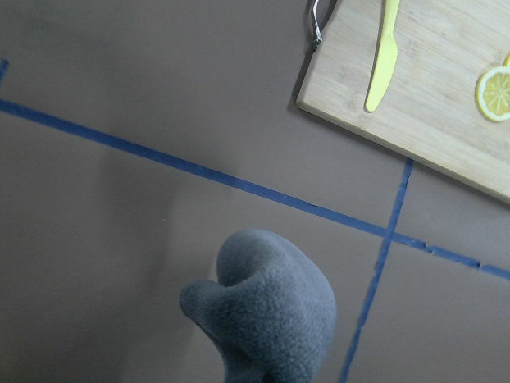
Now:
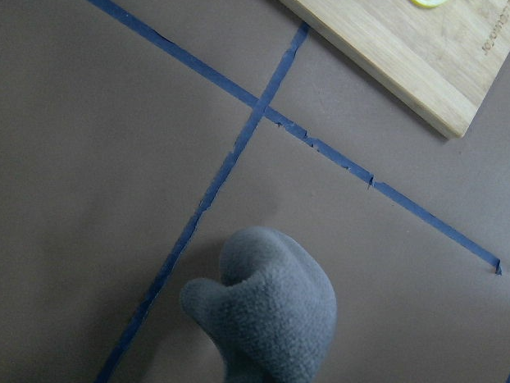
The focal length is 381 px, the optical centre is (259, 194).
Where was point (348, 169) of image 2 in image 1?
[460, 262]
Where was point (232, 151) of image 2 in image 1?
[374, 275]
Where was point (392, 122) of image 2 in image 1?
[487, 215]
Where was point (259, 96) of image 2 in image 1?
[386, 226]
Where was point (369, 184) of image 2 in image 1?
[477, 268]
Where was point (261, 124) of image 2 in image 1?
[391, 247]
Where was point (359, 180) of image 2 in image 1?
[470, 268]
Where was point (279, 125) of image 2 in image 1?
[404, 244]
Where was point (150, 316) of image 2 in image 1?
out of view
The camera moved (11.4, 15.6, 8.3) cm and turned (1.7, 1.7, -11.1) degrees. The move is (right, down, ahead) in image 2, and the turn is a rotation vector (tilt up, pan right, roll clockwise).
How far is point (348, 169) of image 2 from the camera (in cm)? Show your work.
In image 1: (460, 262)
Lens distortion: small
Corrected for the turn = (460, 262) rotated by (-1.7, -1.7, 11.1) degrees = (430, 309)
Parallax in y = 309 - 169 = 140 px
Pixels from centre = 309 - 194 = 115 px
Depth = (focal length * move down - pixels from centre * move ahead) / parallax = (381 * 15.6 - 115 * 8.3) / 140 = (5943.6 - 954.5) / 140 = 4989.1 / 140 = 35.6 cm
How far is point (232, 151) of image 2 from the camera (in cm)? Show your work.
In image 1: (374, 275)
Lens distortion: small
Corrected for the turn = (374, 275) rotated by (-1.7, -1.7, 11.1) degrees = (344, 306)
Parallax in y = 306 - 151 = 155 px
Pixels from centre = 306 - 194 = 112 px
Depth = (focal length * move down - pixels from centre * move ahead) / parallax = (381 * 15.6 - 112 * 8.3) / 155 = (5943.6 - 929.6) / 155 = 5014 / 155 = 32.3 cm
